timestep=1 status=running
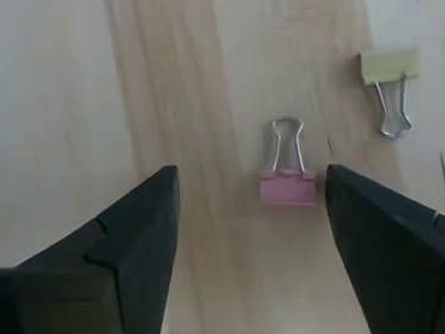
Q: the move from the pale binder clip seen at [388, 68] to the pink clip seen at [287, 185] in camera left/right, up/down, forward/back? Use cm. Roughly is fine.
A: Left: 3 cm, down: 3 cm, back: 0 cm
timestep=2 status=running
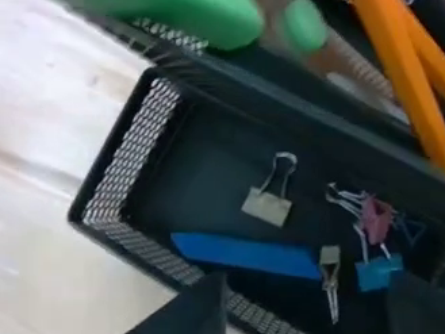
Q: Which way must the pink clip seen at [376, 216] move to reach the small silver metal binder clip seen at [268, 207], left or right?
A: Left
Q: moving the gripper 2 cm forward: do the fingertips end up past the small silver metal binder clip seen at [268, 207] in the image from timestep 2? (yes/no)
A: No
